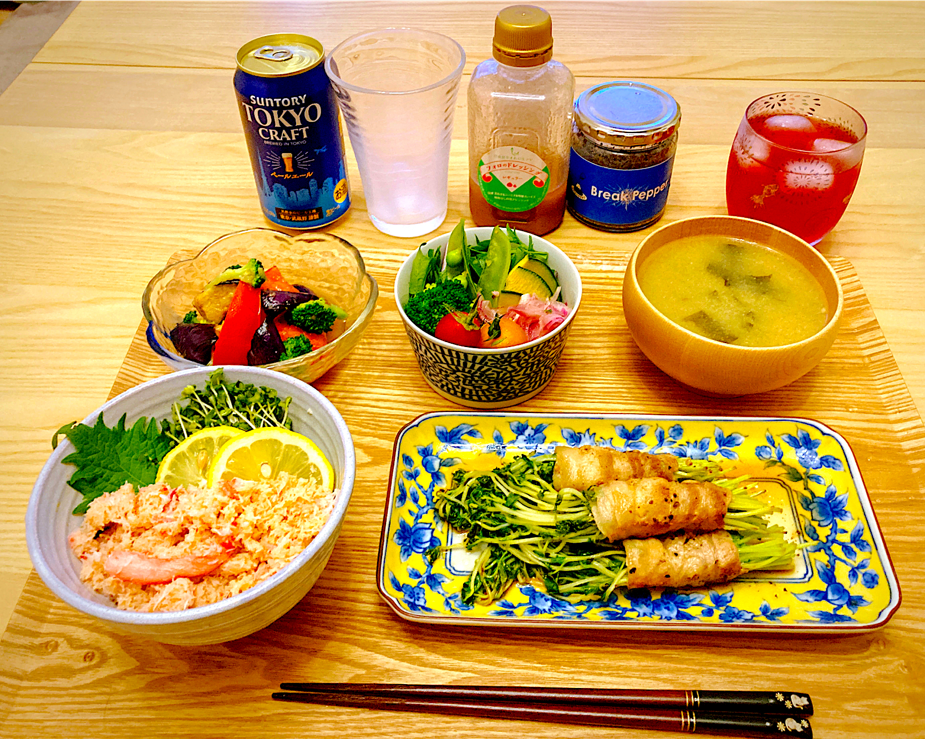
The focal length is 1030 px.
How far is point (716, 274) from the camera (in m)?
0.565
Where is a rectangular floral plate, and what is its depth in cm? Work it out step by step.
Location: (740, 446)
Edge pixels: (385, 513), (880, 538)
Size in pixels = √((880 − 385)² + (538 − 513)²) = 496 px
Actual size ≈ 23.2 cm
Distance from the camera = focal length × actual size / size in pixels = 1030 × 23.2 / 496 = 48.2 cm
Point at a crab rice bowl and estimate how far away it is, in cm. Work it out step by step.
Location: (228, 607)
Edge pixels: (37, 571), (354, 463)
Size in pixels = √((354 − 37)² + (571 − 463)²) = 335 px
Actual size ≈ 14.0 cm
Distance from the camera = focal length × actual size / size in pixels = 1030 × 14.0 / 335 = 43.0 cm
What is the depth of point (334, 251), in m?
0.595
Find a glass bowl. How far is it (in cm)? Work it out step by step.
Location: (293, 264)
Edge pixels: (142, 297), (376, 286)
Size in pixels = √((376 − 142)² + (297 − 286)²) = 234 px
Actual size ≈ 13.3 cm
Distance from the camera = focal length × actual size / size in pixels = 1030 × 13.3 / 234 = 58.5 cm
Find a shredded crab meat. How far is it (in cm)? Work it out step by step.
Location: (196, 539)
Edge pixels: (81, 561), (329, 513)
Size in pixels = √((329 − 81)² + (561 − 513)²) = 253 px
Actual size ≈ 10.7 cm
Distance from the camera = focal length × actual size / size in pixels = 1030 × 10.7 / 253 = 43.6 cm
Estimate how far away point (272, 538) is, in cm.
43.5
